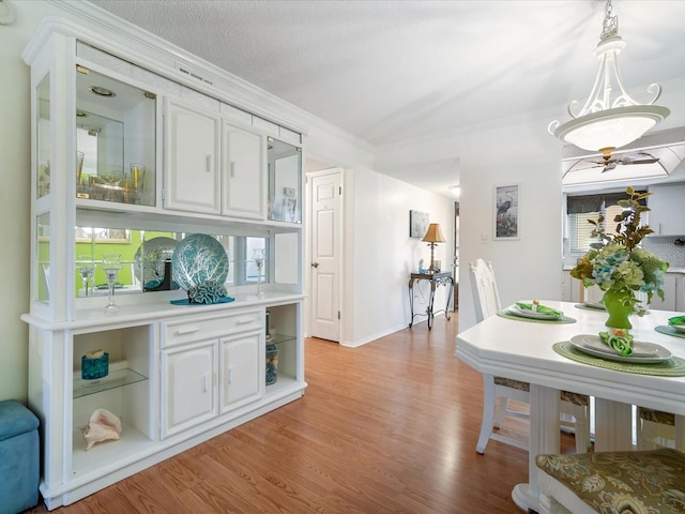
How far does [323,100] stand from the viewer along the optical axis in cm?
313

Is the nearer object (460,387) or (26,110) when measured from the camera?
(26,110)

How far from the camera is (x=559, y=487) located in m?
1.01

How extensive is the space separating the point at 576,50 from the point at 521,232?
1693 millimetres

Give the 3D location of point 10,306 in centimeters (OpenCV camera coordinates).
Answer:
(-163, 24, 167)

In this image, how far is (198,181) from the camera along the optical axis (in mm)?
2023

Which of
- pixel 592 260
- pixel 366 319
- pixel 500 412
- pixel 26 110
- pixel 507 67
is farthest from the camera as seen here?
pixel 366 319

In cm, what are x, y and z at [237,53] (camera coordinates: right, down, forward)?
(-74, -144, 240)

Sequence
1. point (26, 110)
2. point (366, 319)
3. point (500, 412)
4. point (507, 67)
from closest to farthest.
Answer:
1. point (26, 110)
2. point (500, 412)
3. point (507, 67)
4. point (366, 319)

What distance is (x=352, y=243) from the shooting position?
408 centimetres

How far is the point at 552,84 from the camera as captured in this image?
2795 mm

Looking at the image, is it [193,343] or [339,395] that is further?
[339,395]

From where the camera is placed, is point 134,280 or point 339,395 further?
point 339,395

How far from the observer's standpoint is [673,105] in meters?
2.79

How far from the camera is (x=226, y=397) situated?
210cm

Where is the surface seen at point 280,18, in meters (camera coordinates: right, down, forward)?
(-0.37, -1.43, 2.04)

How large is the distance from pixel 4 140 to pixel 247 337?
5.27 feet

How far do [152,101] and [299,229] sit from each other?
128 cm

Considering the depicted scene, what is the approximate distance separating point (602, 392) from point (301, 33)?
2409 millimetres

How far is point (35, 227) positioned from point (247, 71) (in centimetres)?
180

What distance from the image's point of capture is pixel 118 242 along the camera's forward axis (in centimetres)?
196

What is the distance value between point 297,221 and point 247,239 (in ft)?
1.34

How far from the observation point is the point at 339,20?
2049mm
